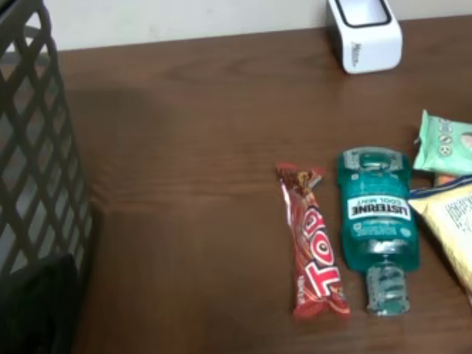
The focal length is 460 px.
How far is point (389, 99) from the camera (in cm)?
61.1
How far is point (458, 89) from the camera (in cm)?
63.1
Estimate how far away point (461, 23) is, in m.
0.782
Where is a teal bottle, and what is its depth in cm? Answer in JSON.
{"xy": [374, 167], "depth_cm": 46.2}
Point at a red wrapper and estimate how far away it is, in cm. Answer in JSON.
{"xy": [321, 293], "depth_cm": 37.2}
